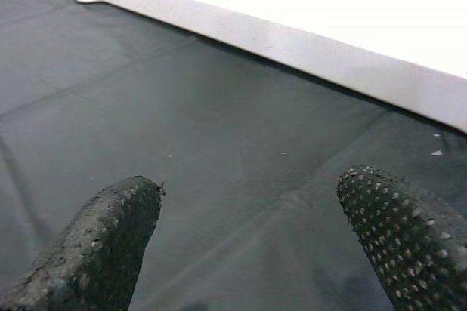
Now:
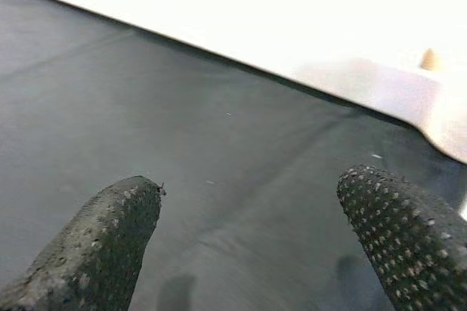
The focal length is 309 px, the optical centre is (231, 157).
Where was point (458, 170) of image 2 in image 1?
out of view
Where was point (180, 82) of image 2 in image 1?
[239, 83]
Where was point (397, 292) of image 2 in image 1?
on the gripper
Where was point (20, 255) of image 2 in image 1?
hidden
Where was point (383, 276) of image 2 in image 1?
on the gripper
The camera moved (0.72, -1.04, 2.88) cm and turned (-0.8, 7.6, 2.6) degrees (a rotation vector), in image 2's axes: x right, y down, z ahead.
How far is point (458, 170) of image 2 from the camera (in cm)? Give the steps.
In image 1: out of view, so can't triangulate
Depth ≈ 18.3 cm
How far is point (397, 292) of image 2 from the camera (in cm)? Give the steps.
In image 1: it moves with the camera, so can't triangulate
Depth ≈ 7.2 cm
